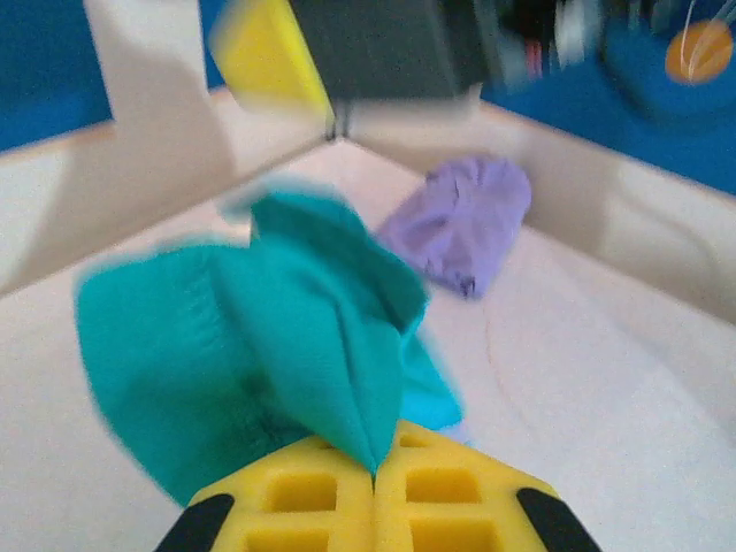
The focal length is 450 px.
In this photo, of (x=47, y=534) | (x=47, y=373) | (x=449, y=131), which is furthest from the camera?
(x=449, y=131)

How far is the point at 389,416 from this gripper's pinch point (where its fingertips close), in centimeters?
1.9

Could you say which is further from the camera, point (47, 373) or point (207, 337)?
point (47, 373)

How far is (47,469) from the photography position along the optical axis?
1.091 feet

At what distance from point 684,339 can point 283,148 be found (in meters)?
0.62

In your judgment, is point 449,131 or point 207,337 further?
point 449,131

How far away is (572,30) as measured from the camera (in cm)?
11.5

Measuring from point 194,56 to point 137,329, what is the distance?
0.53 metres

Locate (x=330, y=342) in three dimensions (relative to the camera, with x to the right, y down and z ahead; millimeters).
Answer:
(-7, 12, 81)

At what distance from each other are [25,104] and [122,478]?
332 mm

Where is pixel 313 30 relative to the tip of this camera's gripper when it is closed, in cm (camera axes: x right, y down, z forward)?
(-1.5, -9.3, 1.3)

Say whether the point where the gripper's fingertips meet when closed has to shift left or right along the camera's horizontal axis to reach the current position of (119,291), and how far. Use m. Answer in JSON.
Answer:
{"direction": "left", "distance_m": 0.050}

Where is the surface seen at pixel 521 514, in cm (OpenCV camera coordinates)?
(2.0, 3.1, 5.8)

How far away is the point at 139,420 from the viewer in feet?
0.30

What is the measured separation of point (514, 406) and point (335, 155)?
0.48 metres

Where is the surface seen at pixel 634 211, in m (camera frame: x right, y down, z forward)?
(0.366, -0.089, 0.618)

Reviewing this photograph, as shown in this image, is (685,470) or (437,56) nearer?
(437,56)

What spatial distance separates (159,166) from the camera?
0.54m

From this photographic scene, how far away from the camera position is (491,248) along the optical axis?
21.28 inches

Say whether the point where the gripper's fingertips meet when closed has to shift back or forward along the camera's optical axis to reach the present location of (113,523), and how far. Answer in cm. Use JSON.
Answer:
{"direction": "forward", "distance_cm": 21.9}

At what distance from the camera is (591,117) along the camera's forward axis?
591 millimetres

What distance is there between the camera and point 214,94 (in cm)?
56.5

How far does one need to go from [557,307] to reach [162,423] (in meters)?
0.53

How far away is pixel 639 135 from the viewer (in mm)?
570

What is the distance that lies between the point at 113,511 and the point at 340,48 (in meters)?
0.35

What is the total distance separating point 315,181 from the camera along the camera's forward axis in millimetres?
674

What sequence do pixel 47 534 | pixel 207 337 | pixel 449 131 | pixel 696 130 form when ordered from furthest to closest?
pixel 449 131 → pixel 696 130 → pixel 47 534 → pixel 207 337
